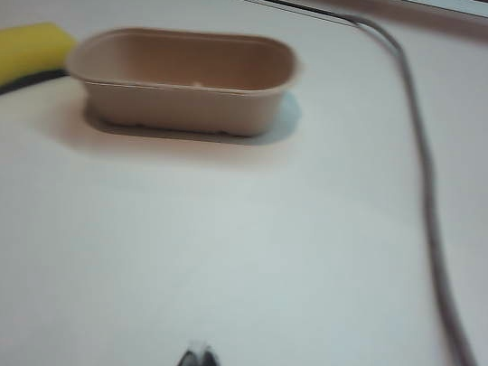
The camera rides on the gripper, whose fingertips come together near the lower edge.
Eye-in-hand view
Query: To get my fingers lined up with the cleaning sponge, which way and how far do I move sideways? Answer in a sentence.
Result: The sideways correction needed to align the end effector with the cleaning sponge is 8.2in left.
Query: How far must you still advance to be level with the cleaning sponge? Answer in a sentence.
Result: The forward offset of the cleaning sponge from the gripper's fingertips along the approach axis is 12.4in.
